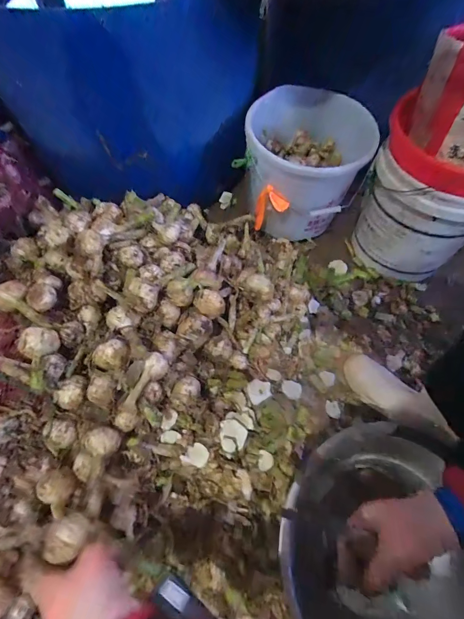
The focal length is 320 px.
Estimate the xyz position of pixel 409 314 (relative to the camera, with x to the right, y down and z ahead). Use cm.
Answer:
(40.1, 1.1, 72.2)

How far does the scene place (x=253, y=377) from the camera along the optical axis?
575 millimetres

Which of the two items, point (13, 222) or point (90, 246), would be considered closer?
point (90, 246)

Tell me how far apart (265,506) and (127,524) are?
0.211 m

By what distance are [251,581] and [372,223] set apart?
0.694m

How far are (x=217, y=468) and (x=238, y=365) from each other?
0.169 metres

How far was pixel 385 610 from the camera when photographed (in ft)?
1.513

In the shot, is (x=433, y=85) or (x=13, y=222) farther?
(x=13, y=222)

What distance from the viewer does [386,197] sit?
0.643m

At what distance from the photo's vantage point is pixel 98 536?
0.377 m

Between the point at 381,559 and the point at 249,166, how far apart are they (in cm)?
67.2

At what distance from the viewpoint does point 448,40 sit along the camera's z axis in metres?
0.474

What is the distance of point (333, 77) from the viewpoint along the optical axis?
2.108 feet

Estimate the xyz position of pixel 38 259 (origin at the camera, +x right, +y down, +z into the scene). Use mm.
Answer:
(-355, -92, 588)

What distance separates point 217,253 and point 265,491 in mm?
395

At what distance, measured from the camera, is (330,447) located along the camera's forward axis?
1.514 feet

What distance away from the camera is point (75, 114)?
74.2cm

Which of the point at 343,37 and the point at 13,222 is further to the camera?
the point at 13,222

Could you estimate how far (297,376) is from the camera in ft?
1.967

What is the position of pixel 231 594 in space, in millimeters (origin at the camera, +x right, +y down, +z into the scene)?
(-1, 416, 467)

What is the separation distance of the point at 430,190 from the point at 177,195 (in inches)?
27.41
